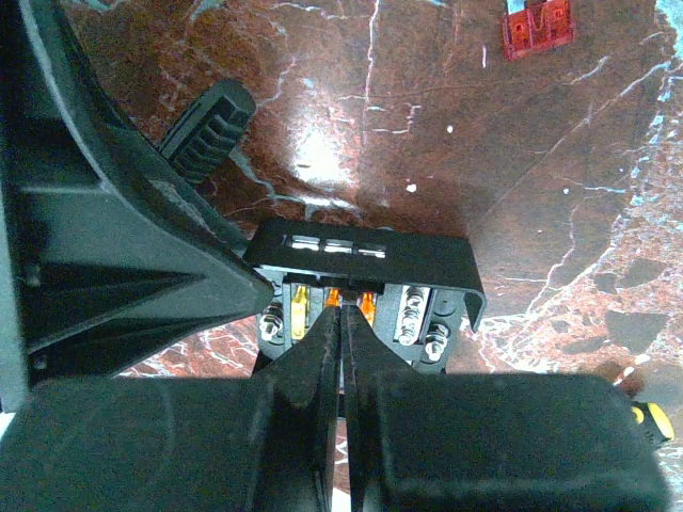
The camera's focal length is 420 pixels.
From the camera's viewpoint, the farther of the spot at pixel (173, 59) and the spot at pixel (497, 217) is the spot at pixel (497, 217).
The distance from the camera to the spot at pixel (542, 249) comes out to 16.4 centimeters.
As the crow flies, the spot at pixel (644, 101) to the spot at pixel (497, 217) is 5.6 centimeters.
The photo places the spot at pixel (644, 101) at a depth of 12.9 centimeters.
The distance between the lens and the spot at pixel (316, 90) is 13.8 centimeters.
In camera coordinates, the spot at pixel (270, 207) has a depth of 16.6 centimeters.
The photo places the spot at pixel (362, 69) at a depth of 13.2 centimeters.
